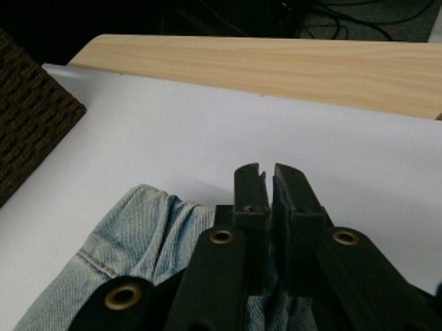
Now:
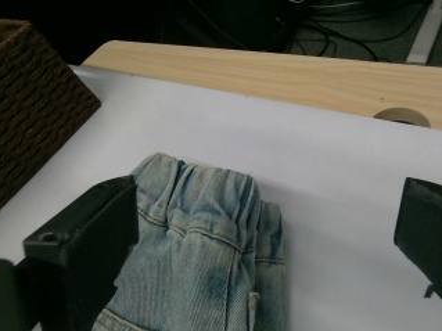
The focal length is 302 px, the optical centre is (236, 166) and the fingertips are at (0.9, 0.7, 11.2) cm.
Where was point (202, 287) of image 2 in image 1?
out of view
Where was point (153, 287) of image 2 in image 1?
out of view
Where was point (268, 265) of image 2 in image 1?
out of view
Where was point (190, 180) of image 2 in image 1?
[188, 228]
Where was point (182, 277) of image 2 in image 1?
out of view
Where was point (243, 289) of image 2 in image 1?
out of view
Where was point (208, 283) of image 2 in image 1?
out of view
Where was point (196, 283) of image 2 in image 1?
out of view
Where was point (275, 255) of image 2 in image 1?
out of view
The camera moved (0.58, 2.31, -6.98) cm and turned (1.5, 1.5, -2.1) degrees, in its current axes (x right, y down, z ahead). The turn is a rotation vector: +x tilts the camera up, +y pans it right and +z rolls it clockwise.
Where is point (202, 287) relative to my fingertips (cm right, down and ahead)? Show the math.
Match in image 1: out of view, so can't triangulate
Depth by eye: about 16.3 cm
Right of the camera = (x - centre x) * depth / focal length = (202 - 236) * 16.3 / 302 = -1.8 cm
Down from the camera = (y - centre y) * depth / focal length = (287 - 166) * 16.3 / 302 = 6.5 cm
From the fingertips = (right, down, depth) - fingertips = (-1.8, 6.5, 16.3) - (0.9, 0.7, 11.2) = (-2.7, 5.8, 5.1) cm
Is that point where the fingertips would close? no
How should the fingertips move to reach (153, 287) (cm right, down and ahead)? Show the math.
Match in image 1: out of view, so can't triangulate
Depth by eye: about 19.5 cm
Right of the camera = (x - centre x) * depth / focal length = (153 - 236) * 19.5 / 302 = -5.4 cm
Down from the camera = (y - centre y) * depth / focal length = (287 - 166) * 19.5 / 302 = 7.8 cm
From the fingertips = (right, down, depth) - fingertips = (-5.4, 7.8, 19.5) - (0.9, 0.7, 11.2) = (-6.3, 7.1, 8.3) cm
Is that point where the fingertips would close? no
